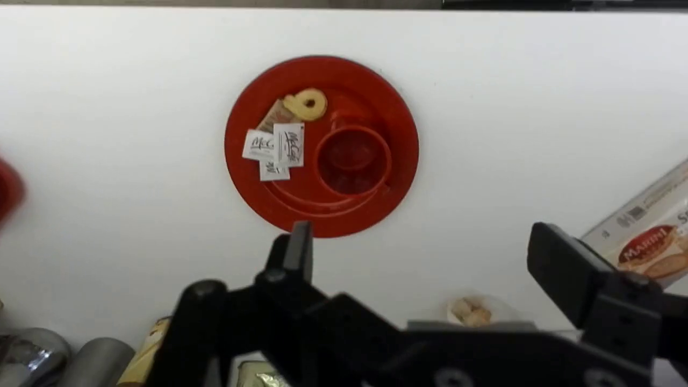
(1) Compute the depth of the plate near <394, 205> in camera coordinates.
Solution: 54.2 centimetres.
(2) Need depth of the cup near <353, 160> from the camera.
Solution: 52.9 centimetres.
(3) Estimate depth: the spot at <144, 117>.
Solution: 53.9 centimetres.
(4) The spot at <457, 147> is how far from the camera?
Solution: 53.5 centimetres.
